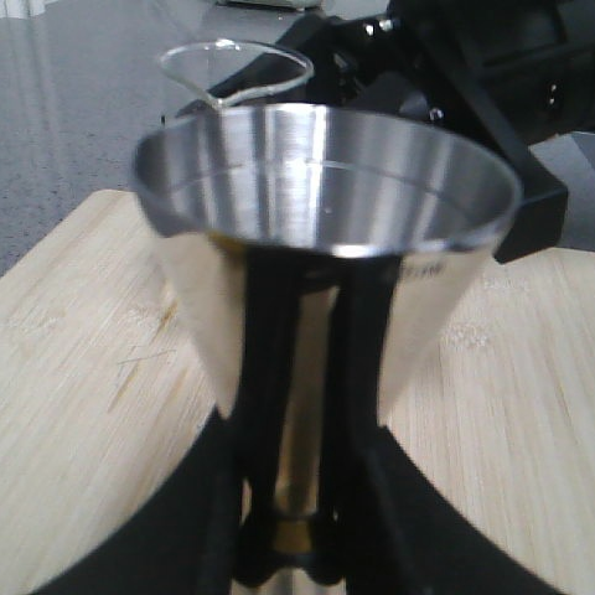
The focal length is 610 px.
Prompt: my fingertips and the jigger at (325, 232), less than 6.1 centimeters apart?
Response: Yes.

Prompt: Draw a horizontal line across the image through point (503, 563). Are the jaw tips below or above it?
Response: Above.

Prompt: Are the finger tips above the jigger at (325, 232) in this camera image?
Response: No.

